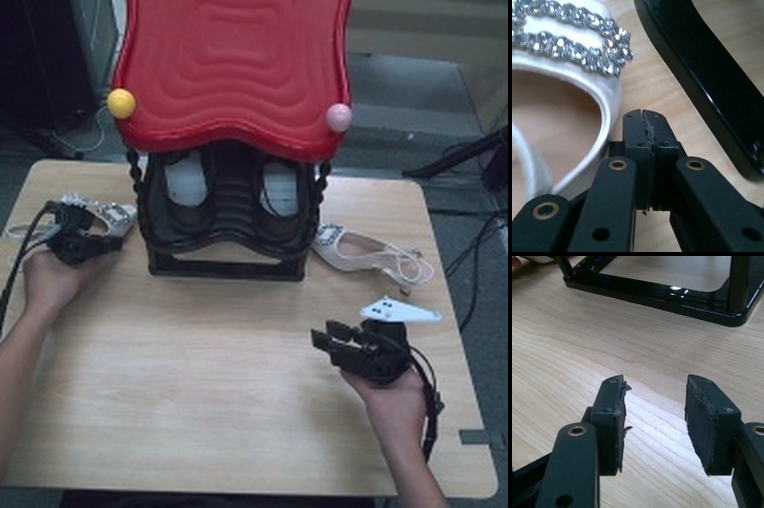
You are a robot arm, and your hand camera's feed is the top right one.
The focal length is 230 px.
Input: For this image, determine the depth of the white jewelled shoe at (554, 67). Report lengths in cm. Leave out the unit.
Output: 7.9
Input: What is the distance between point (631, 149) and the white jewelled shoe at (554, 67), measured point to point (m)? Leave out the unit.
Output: 0.040
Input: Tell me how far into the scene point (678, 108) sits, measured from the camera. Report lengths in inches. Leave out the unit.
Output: 5.6
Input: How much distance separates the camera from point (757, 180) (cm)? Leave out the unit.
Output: 13.2
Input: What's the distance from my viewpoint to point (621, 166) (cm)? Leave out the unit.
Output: 7.5
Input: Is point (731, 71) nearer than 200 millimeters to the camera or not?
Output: Yes.
